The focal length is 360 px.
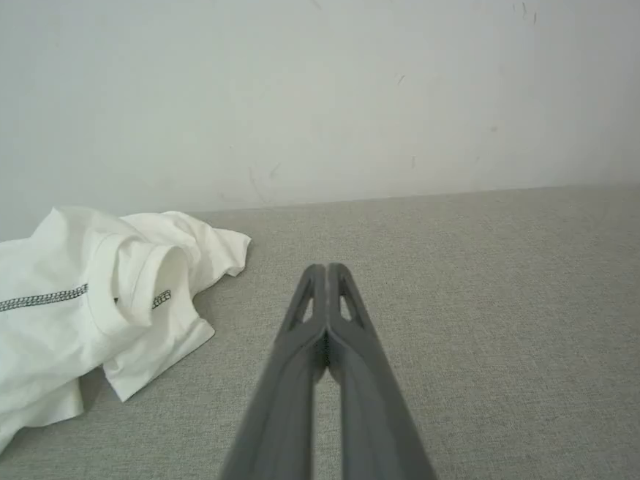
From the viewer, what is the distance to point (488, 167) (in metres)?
0.572

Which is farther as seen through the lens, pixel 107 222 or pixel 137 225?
pixel 137 225

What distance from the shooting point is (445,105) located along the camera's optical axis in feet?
1.686

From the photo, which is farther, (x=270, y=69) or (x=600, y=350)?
(x=270, y=69)

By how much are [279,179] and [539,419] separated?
47.2 cm

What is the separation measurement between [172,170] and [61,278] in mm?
351

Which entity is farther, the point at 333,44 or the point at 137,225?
the point at 333,44

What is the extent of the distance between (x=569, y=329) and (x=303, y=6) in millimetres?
457

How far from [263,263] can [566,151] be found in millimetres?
522

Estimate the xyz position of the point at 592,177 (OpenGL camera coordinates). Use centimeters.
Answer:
(46.5, 10.6, -58.1)

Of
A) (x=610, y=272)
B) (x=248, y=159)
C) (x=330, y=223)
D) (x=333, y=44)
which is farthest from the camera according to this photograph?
(x=248, y=159)

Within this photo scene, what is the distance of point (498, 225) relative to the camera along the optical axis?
1.253 feet

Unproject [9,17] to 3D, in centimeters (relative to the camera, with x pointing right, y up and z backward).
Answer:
(-39.8, 28.4, -44.8)

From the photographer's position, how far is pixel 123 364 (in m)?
0.245

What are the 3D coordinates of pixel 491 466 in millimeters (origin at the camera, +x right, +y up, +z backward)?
(95, -126, -198)

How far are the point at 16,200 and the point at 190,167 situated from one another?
0.305m

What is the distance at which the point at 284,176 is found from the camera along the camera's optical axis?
58.4cm

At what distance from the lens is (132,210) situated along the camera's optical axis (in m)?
0.620

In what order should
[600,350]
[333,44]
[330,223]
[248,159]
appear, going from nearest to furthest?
[600,350]
[330,223]
[333,44]
[248,159]

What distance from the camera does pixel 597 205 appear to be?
0.402 m

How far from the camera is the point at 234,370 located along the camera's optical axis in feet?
0.847

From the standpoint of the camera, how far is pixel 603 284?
292mm

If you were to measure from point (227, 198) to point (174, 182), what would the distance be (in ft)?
0.284
